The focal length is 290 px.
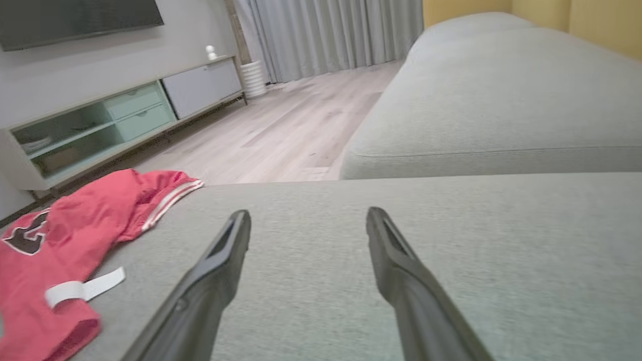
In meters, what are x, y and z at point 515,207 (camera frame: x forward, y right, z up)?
(0.233, 0.152, -0.021)

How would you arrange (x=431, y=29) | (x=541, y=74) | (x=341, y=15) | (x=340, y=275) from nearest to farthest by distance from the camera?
(x=340, y=275) → (x=541, y=74) → (x=431, y=29) → (x=341, y=15)

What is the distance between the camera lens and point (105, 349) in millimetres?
183

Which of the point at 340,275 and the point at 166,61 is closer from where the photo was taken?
the point at 340,275

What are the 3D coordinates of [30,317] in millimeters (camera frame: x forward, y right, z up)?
(208, -234, -110)

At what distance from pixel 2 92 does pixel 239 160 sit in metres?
1.438

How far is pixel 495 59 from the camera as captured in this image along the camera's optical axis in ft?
2.393

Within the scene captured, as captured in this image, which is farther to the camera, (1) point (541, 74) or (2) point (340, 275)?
(1) point (541, 74)

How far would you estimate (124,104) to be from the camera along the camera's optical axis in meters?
1.861

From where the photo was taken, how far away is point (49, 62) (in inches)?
68.89

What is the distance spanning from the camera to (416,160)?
1.505 ft

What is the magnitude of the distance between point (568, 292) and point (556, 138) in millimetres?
321

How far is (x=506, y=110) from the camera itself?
0.466m

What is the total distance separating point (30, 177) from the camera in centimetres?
145.8

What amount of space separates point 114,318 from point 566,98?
0.624 m

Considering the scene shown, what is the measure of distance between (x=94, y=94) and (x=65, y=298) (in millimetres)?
2373

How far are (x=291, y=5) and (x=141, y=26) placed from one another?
178.3 centimetres

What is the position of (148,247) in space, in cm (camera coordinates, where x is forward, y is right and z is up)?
(29.1, -18.1, -7.0)

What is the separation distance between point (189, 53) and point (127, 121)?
119.3 cm

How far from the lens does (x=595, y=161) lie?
372 mm

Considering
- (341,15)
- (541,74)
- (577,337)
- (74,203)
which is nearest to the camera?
(577,337)

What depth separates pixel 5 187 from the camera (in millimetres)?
1539

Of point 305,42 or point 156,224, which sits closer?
point 156,224
